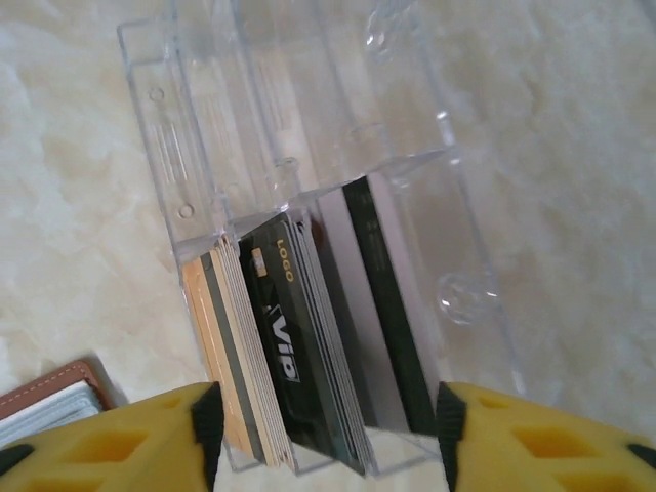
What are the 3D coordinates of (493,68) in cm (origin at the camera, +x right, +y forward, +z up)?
(10.3, 24.9, 11.3)

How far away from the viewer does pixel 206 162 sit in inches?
8.10

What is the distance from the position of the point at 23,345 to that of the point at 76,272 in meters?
0.039

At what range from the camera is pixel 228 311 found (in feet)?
0.503

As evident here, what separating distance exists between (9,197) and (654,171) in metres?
0.378

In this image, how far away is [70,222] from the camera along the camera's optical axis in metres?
0.189

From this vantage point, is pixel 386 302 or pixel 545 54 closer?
pixel 386 302

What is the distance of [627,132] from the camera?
10.51 inches

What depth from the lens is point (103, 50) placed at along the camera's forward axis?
20.0 centimetres

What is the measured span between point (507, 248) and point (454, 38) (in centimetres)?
13.2

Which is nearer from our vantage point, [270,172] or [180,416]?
[180,416]

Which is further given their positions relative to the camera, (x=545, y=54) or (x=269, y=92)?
(x=545, y=54)

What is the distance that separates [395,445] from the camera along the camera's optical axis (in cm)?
21.2

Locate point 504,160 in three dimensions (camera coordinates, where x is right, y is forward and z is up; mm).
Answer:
(107, 244, 55)

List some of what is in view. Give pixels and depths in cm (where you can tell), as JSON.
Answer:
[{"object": "holder", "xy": [46, 395], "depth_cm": 17.5}, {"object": "black card", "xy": [282, 328], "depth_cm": 15.2}, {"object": "clear wall", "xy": [482, 297]}]

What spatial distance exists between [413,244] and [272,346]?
0.338 feet

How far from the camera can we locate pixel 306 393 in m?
0.146

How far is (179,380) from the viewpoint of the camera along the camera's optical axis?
193 millimetres
